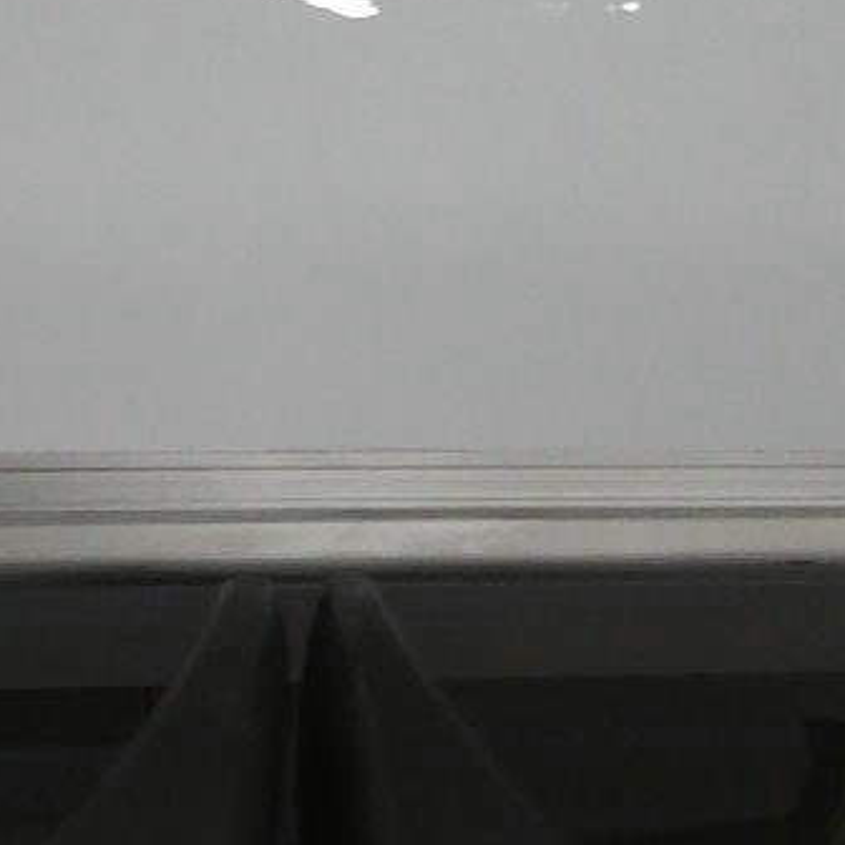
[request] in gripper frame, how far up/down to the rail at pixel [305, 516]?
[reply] down 2.7 centimeters
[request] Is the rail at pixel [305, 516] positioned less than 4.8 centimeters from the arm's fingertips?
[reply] no
